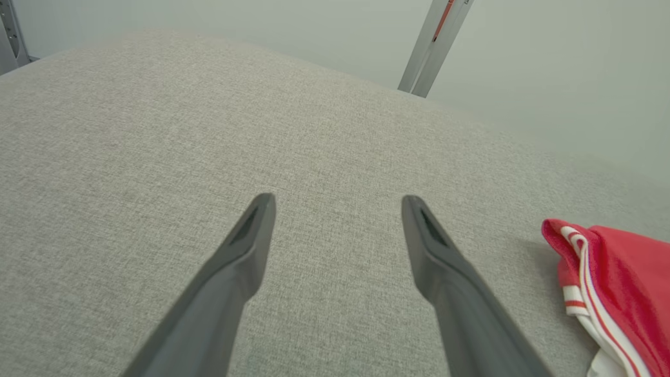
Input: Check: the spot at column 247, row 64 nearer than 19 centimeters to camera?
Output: No
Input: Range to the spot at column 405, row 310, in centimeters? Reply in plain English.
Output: Maybe 18.6 centimeters.
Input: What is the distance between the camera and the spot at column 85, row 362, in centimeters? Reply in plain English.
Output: I'd say 13.4 centimeters.
